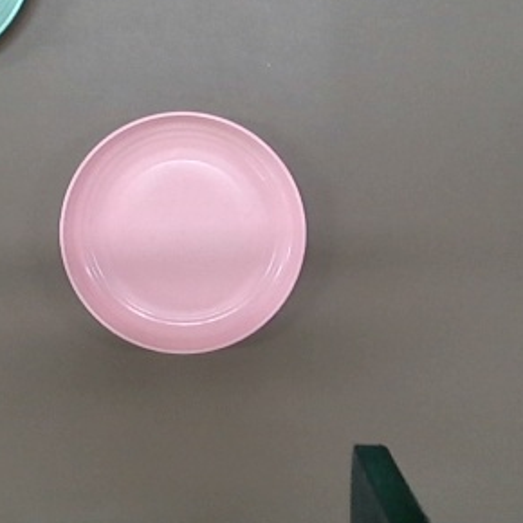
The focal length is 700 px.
(1) Does a 9cm opening suffice to grasp the pink plate at (183, 220) across its width? (Y/N)
Solution: N.
(2) For this image, determine the depth of the pink plate at (183, 220). Use a full sentence.
Solution: The depth at the pink plate at (183, 220) is 58.2cm.
